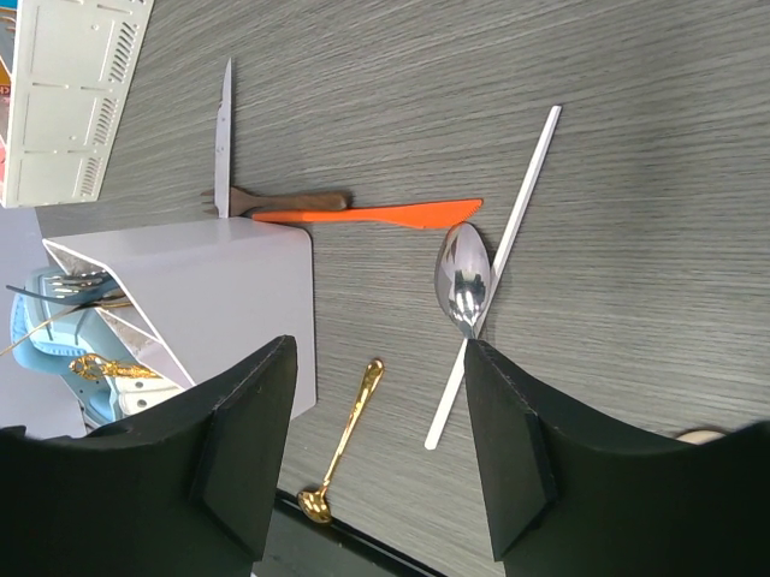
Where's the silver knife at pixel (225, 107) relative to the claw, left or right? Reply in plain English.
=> From the hand's current position, the silver knife at pixel (225, 107) is to the left.
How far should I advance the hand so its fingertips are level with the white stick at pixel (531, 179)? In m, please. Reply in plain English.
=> The gripper's remaining advance to be level with the white stick at pixel (531, 179) is 0.098 m.
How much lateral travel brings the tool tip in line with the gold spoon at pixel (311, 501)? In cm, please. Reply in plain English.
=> With respect to the gripper tips, the lateral displacement of the gold spoon at pixel (311, 501) is 6.2 cm left.
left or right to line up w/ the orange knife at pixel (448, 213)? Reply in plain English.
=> From the hand's current position, the orange knife at pixel (448, 213) is to the right.
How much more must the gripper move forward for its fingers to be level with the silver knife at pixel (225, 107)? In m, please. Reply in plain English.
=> Only counting the approach direction, the silver knife at pixel (225, 107) is forward of the fingertip plane by 0.244 m.
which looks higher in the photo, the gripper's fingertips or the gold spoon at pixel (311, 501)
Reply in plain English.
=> In the photo, the gripper's fingertips appear higher than the gold spoon at pixel (311, 501).
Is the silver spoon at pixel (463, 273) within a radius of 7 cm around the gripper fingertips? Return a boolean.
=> false
